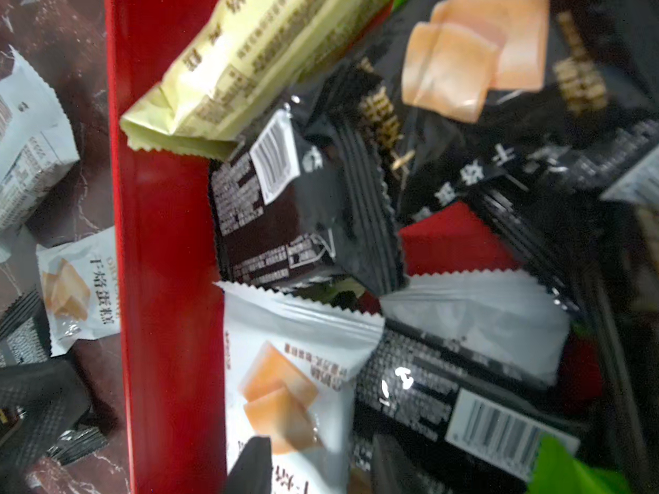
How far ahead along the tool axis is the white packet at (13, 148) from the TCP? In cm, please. 10.8
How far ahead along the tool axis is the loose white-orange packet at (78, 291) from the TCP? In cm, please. 7.7
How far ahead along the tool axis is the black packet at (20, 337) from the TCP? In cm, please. 8.7
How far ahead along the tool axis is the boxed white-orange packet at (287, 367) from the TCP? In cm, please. 1.3
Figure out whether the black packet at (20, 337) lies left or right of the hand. left
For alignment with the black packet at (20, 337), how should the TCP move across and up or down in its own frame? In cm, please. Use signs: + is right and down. -16.1, 3.5
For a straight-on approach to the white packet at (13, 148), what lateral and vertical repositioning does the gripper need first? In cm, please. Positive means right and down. -14.7, -5.3
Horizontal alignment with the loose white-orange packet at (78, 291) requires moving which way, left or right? left
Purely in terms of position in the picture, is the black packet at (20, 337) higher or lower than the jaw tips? higher
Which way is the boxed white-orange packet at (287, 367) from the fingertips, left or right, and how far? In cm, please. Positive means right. -1.0
